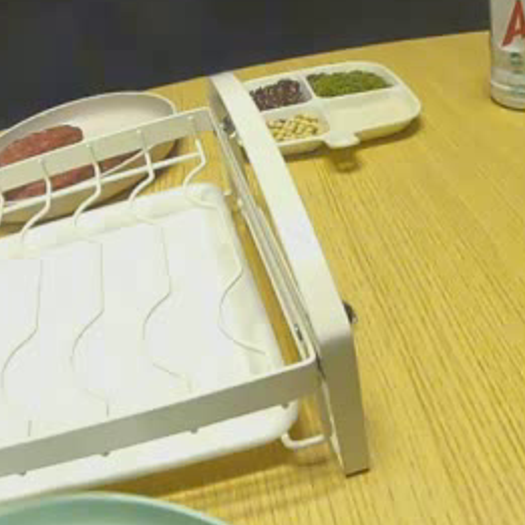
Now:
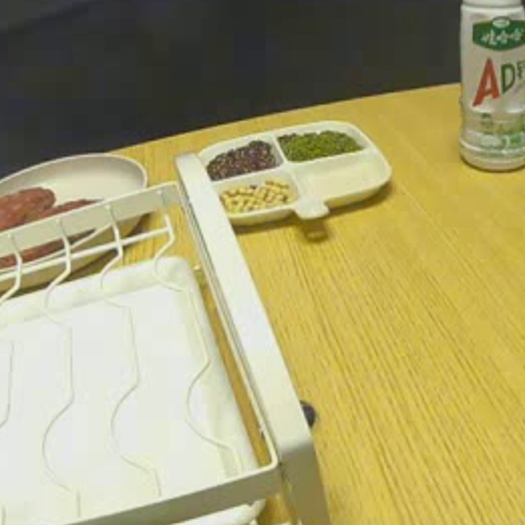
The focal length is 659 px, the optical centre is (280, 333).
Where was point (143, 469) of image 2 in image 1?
[173, 386]
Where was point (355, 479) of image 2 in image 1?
[387, 394]
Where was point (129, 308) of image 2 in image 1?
[160, 230]
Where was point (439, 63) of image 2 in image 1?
[467, 11]
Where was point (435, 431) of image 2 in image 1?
[469, 350]
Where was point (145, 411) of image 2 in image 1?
[176, 319]
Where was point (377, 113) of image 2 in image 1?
[405, 56]
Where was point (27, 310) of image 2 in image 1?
[55, 236]
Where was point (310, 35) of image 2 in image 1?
out of view
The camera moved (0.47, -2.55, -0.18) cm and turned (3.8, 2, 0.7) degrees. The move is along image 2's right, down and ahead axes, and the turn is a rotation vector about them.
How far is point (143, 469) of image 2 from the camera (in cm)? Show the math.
Match in image 1: (173, 386)
Lens distortion: too large to triangulate
Depth by eye ≈ 31.1 cm
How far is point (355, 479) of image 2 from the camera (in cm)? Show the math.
Match in image 1: (387, 394)
Lens distortion: too large to triangulate
Depth by eye ≈ 29.0 cm
